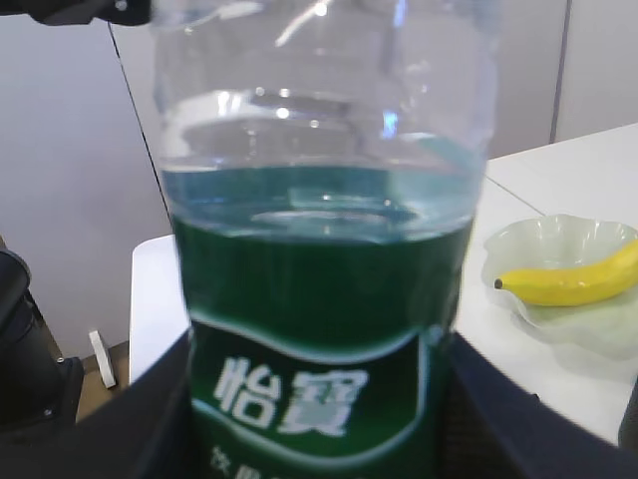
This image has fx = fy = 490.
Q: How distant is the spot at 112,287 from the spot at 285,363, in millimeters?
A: About 1644 mm
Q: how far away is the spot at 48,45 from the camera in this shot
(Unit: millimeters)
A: About 1213 mm
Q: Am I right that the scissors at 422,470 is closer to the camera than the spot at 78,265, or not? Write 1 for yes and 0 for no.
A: Not visible
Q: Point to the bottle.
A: 319,300
